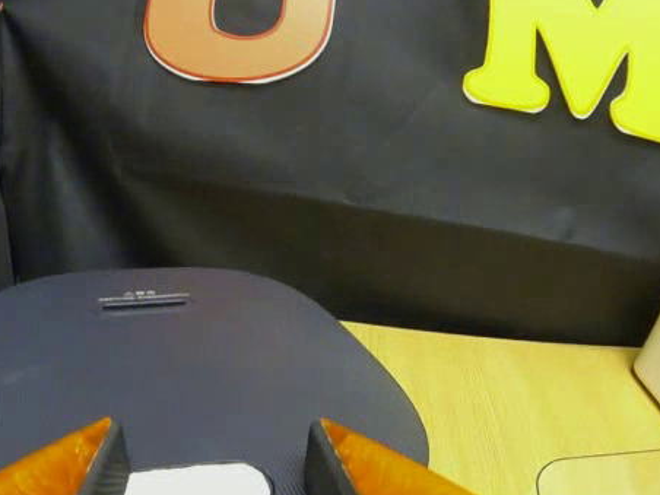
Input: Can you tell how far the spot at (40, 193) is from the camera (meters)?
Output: ~0.695 m
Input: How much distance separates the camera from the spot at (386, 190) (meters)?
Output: ~0.573 m
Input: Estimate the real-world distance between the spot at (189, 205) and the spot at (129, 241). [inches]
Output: ~5.7 in
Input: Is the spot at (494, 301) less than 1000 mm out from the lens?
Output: yes
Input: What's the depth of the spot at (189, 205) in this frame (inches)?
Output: ~24.7 in
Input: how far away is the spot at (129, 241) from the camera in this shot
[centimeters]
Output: ~68.5 cm
